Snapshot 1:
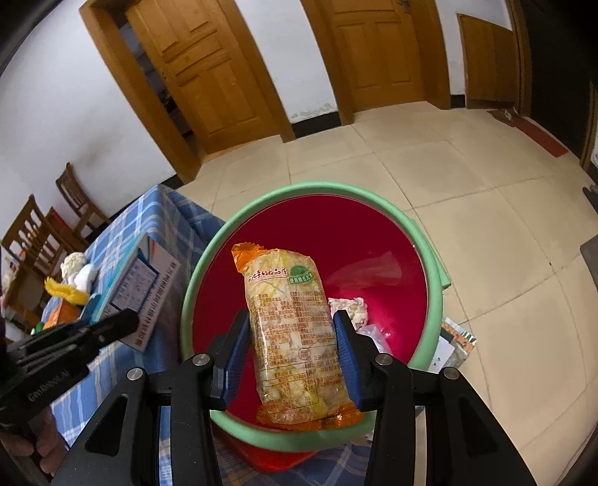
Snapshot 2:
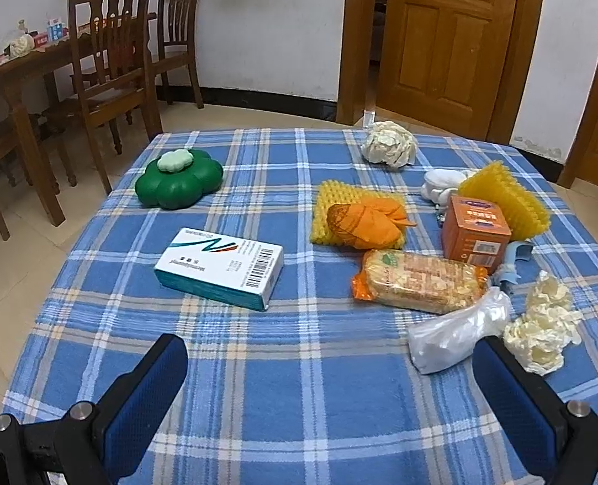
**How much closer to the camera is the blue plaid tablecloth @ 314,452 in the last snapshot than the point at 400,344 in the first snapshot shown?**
14.9 centimeters

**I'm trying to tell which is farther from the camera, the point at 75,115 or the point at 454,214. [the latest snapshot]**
the point at 75,115

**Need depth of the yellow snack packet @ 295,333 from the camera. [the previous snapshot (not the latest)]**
roughly 9.9 centimeters

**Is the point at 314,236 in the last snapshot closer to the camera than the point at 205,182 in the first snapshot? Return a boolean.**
true

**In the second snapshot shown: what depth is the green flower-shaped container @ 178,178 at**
roughly 32.2 centimeters

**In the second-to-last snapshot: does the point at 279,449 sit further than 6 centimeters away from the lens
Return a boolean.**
true

